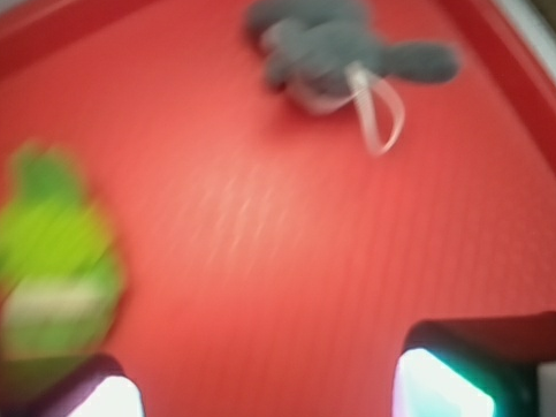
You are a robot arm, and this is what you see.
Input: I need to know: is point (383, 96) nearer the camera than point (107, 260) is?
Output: nope
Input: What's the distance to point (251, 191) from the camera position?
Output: approximately 18.1 cm
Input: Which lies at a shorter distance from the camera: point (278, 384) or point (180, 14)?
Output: point (278, 384)
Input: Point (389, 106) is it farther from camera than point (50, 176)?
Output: yep
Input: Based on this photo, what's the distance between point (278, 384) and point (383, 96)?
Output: approximately 15.0 cm
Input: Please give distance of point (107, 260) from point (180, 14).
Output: approximately 12.9 cm
